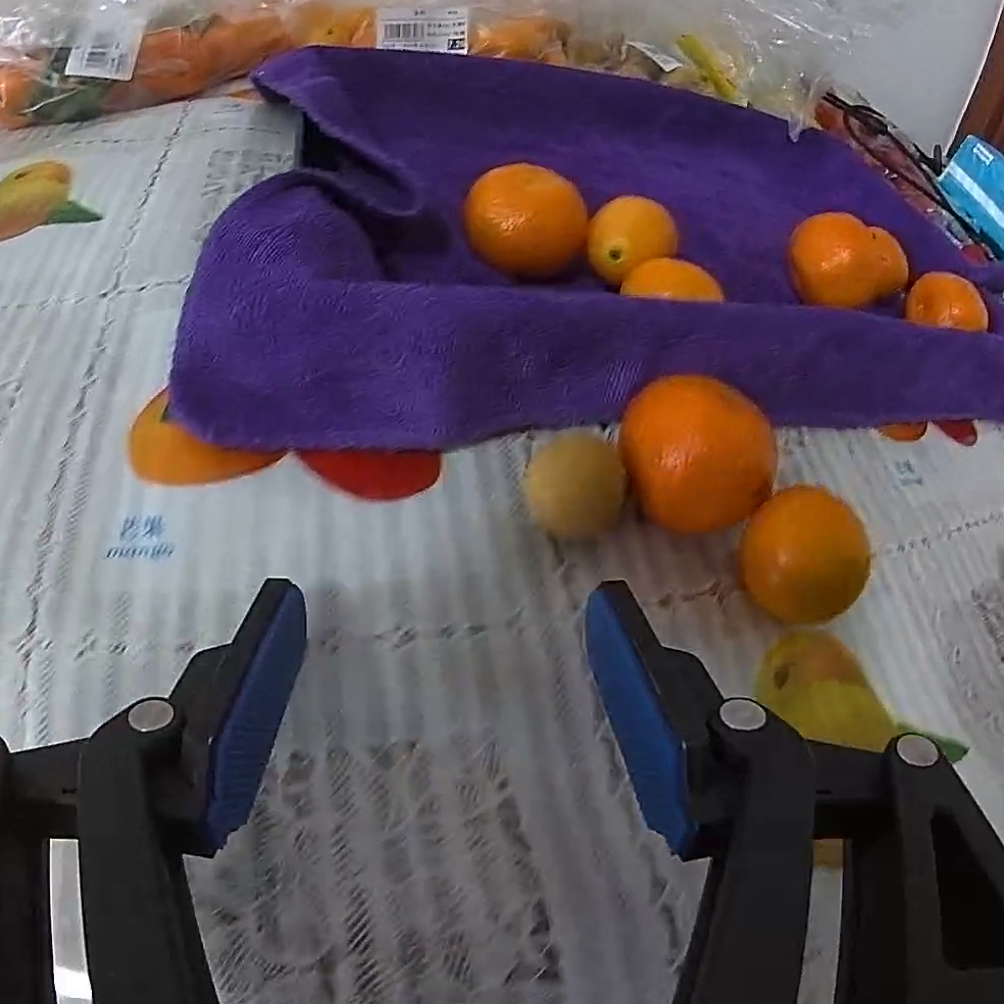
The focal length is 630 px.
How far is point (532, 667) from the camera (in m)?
0.125
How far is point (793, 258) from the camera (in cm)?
21.9
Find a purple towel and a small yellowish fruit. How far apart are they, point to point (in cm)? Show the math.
Purple towel: at (456, 339), depth ≈ 14.0 cm
Small yellowish fruit: at (576, 484), depth ≈ 13.6 cm
Offset in the image plane ≈ 4.2 cm
Depth offset = 14.0 - 13.6 = 0.4 cm
Total distance = √(offset in the image plane² + depth offset²) = √(4.2² + 0.4²) = 4.2 cm
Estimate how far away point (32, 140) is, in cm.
25.0
